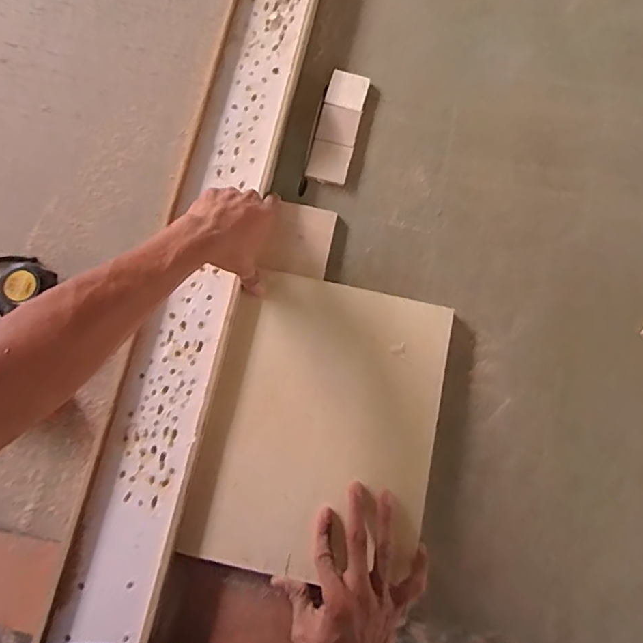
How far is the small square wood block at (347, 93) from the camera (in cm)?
71.1
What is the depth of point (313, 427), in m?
0.58
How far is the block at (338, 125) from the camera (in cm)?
69.7
